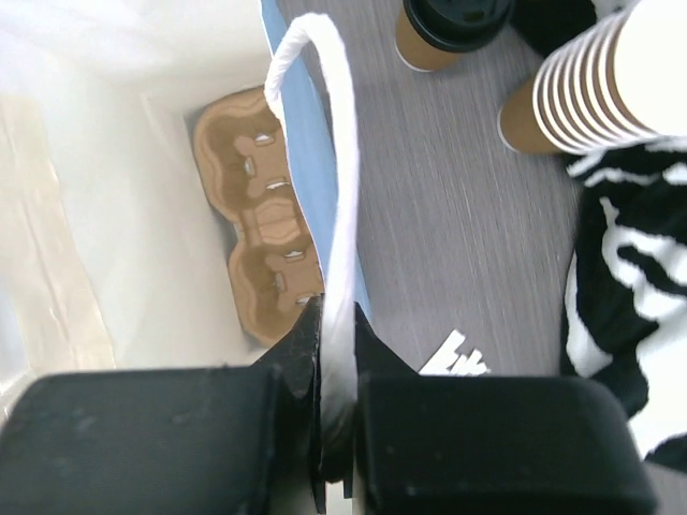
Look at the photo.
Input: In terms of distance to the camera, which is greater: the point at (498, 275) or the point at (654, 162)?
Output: the point at (498, 275)
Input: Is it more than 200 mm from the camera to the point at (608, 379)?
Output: yes
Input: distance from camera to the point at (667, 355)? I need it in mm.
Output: 341 mm
